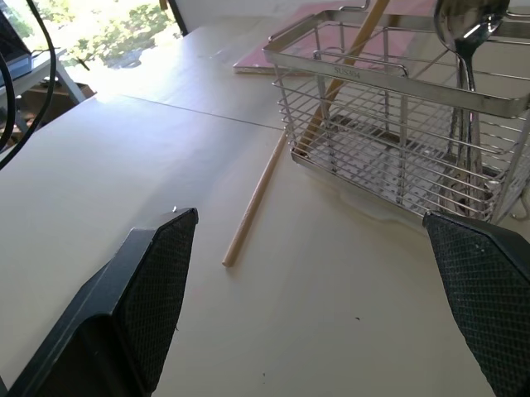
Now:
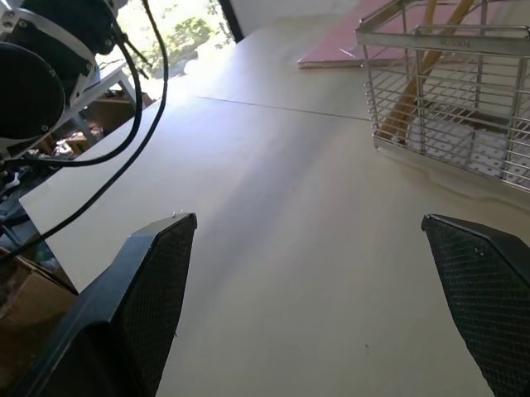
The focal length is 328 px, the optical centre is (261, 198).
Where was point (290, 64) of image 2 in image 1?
[226, 68]
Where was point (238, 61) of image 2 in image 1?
[176, 60]
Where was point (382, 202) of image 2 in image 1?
[295, 220]
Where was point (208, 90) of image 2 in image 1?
[142, 90]
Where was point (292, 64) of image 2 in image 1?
[229, 68]
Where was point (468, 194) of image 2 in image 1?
[373, 215]
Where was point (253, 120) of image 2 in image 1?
[183, 126]
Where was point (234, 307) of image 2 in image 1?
hidden
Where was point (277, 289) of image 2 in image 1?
[183, 314]
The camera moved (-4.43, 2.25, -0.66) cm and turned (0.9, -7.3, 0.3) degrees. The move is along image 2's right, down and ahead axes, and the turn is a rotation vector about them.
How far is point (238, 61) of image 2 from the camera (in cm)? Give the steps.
In image 1: (176, 60)
Lens distortion: small
Corrected for the turn = (176, 60) rotated by (-0.9, 7.3, -0.3) degrees = (219, 70)
Parallax in x = 219 − 238 = -19 px
Pixels from centre = 219 − 261 = -42 px
Depth = (focal length × move right − pixels from centre × move ahead) ÷ parallax = (328 × (-4.43) − (-42) × (-0.66)) ÷ (-19) = (-1453.04 − 27.72) ÷ (-19) = -1480.76 ÷ (-19) = 77.9 cm
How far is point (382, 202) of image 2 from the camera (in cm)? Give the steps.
In image 1: (295, 220)
Lens distortion: small
Corrected for the turn = (295, 220) rotated by (-0.9, 7.3, -0.3) degrees = (338, 225)
Parallax in x = 338 − 382 = -44 px
Pixels from centre = 338 − 261 = 77 px
Depth = (focal length × move right − pixels from centre × move ahead) ÷ parallax = (328 × (-4.43) − 77 × (-0.66)) ÷ (-44) = (-1453.04 − (-50.82)) ÷ (-44) = -1402.22 ÷ (-44) = 31.9 cm
